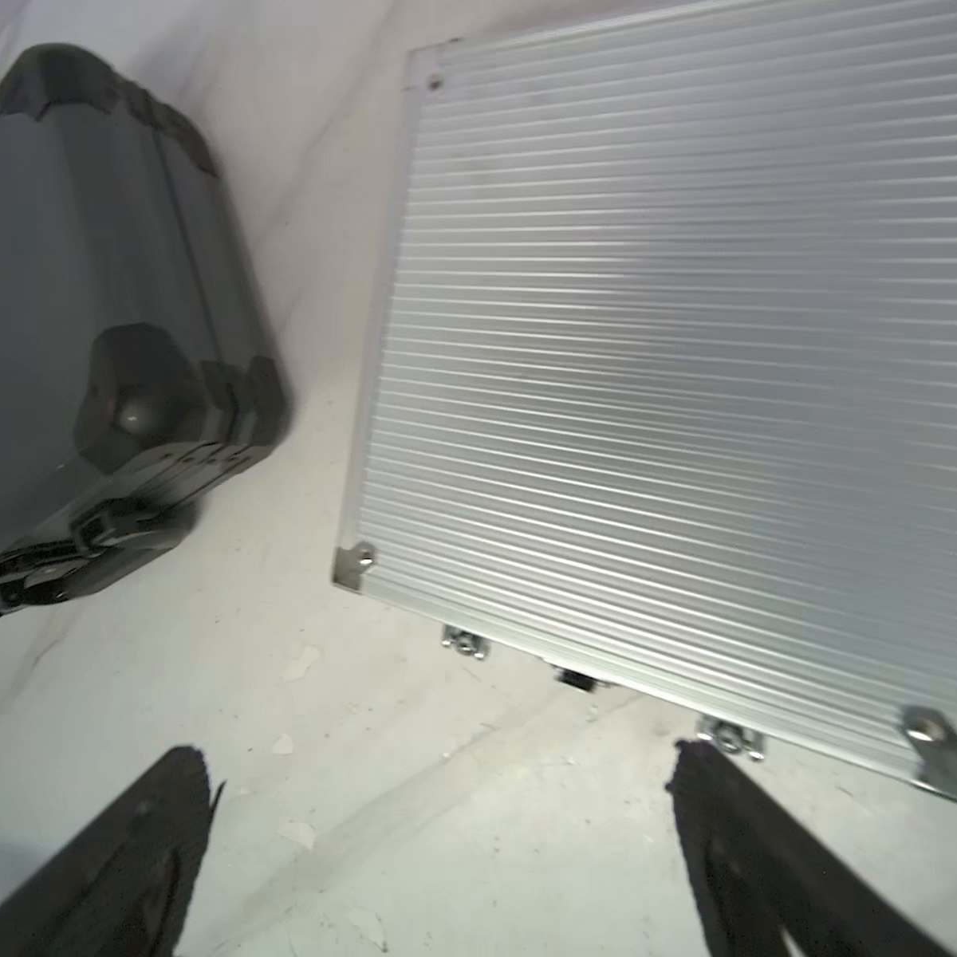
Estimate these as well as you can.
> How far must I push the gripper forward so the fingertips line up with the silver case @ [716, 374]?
Looks like 0.102 metres.
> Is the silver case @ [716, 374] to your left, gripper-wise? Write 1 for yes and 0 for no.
0
